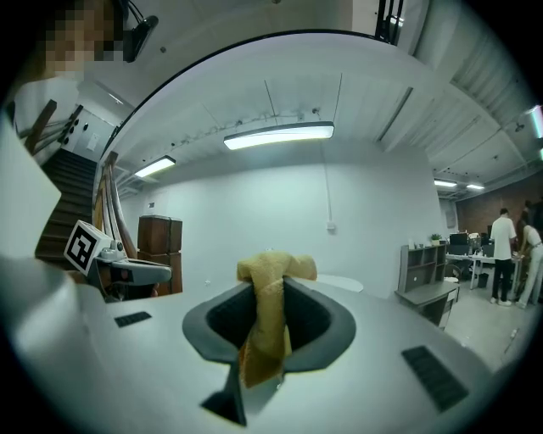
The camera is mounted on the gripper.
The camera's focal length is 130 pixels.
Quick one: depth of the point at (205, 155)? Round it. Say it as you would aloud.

two hundred five centimetres

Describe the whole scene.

A wide fisheye view shows a gripper with dark jaws holding a yellowish-brown cloth above a pale surface. Behind it is a large white wall under long ceiling lights, with a staircase on the left. On the right, people stand near desks with monitors in an office area.

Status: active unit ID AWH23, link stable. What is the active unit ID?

The active unit ID is AWH23.

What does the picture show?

A gripper holds a yellowish-brown cloth in a bright, white-walled office space.

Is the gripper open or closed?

Closed on a cloth.

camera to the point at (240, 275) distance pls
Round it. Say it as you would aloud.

ten centimetres

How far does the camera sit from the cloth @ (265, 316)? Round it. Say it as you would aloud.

nine centimetres

